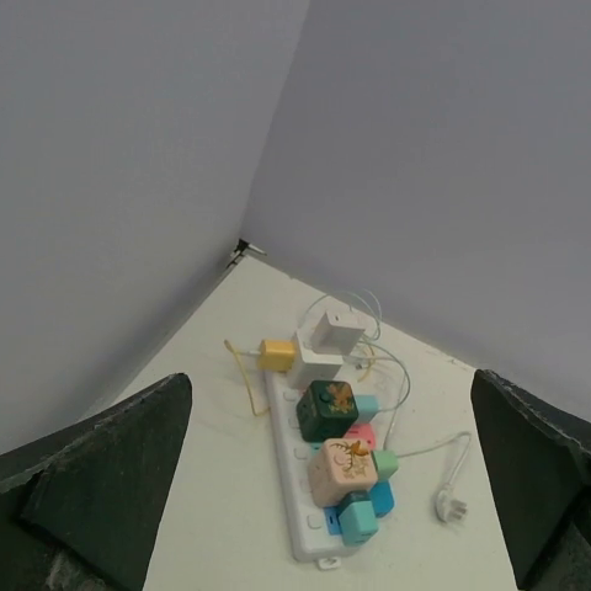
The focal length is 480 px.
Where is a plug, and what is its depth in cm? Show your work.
Position in the image: (451, 510)
Opposite edges: (437, 494), (460, 520)
Apparent size = √((460 - 437)² + (520 - 494)²) = 35 px
Physical size ≈ 4.3 cm
Depth = focal length × physical size / apparent size = 480 × 4.3 / 35 = 59.0 cm
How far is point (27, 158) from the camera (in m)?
0.32
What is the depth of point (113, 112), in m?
0.38
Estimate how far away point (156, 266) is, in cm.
61.2
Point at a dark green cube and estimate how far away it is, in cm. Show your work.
Position in the image: (328, 411)
Opposite edges: (297, 411), (357, 411)
Apparent size = 357 - 297 = 60 px
Physical size ≈ 7.8 cm
Depth = focal length × physical size / apparent size = 480 × 7.8 / 60 = 62.4 cm
